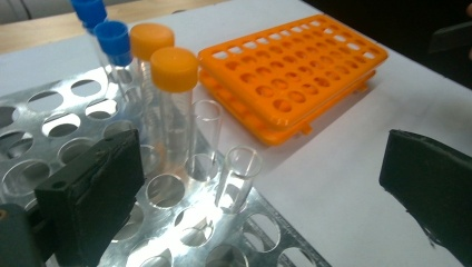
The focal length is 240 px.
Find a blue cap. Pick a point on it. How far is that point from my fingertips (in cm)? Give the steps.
Where the fingertips would meet: pixel (257, 137), depth ≈ 11.2 cm
Blue cap: pixel (110, 30), depth ≈ 12.2 cm
Forward = object depth - fingertip depth = 12.2 - 11.2 = 1.0 cm
Right of the fingertips ≈ -7.3 cm
Down from the fingertips ≈ -5.4 cm
Straight-line distance = √(forward² + right² + down²) = √(1.0² + (-7.3)² + (-5.4)²) = 9.1 cm
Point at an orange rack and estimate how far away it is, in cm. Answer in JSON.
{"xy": [279, 73], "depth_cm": 25.1}
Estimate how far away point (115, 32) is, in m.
0.122
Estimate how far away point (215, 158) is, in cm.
14.2
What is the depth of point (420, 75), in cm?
40.3
